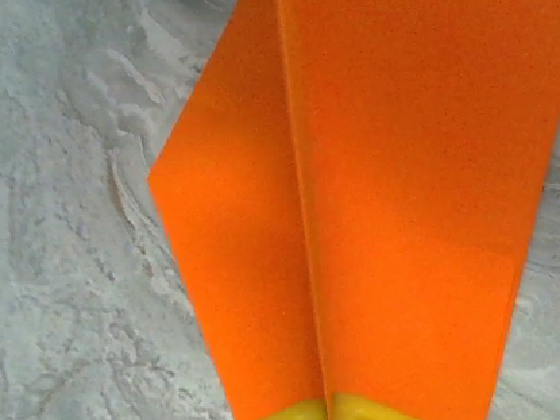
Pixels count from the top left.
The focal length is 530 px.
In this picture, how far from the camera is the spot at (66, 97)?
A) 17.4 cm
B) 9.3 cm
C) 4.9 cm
A)
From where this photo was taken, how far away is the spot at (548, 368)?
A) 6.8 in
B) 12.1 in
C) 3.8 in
C)
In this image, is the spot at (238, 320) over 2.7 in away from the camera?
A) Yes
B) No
A)
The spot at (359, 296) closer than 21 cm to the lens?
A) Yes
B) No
A)
